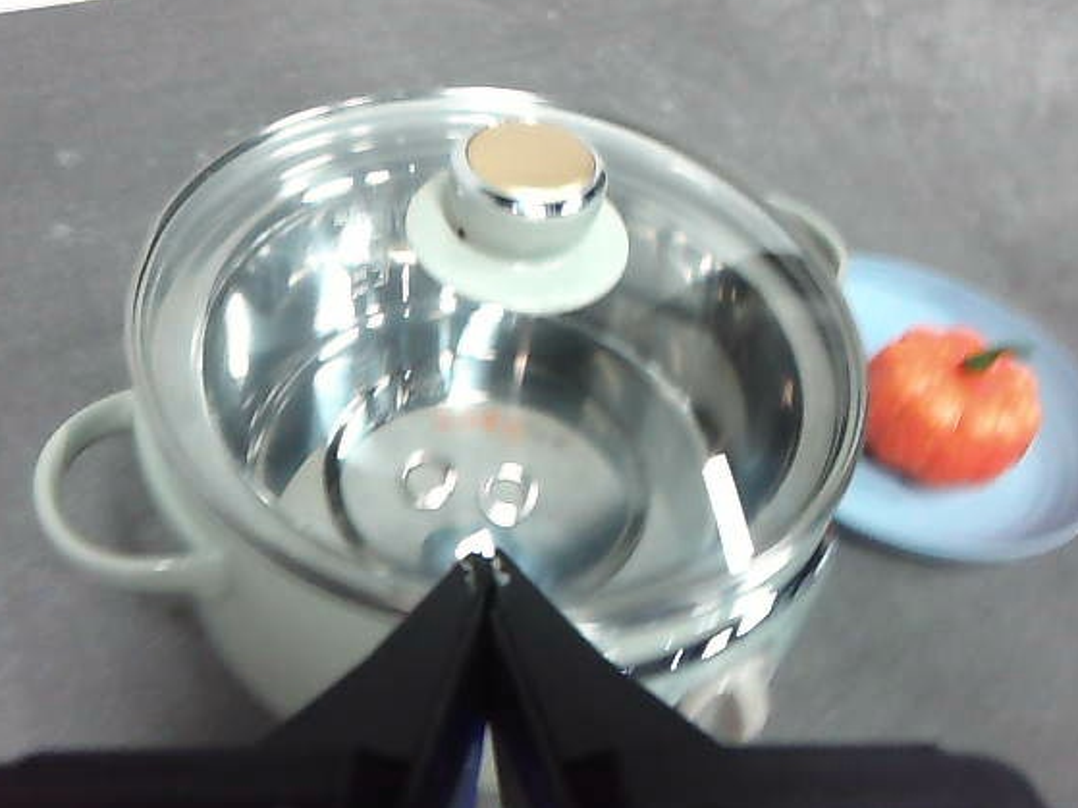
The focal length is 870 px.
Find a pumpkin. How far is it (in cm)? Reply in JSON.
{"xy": [953, 404], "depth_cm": 39.2}
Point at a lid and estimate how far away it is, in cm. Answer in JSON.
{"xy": [519, 230], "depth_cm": 24.6}
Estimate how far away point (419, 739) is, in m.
0.080
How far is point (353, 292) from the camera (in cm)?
34.1
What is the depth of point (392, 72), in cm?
64.2
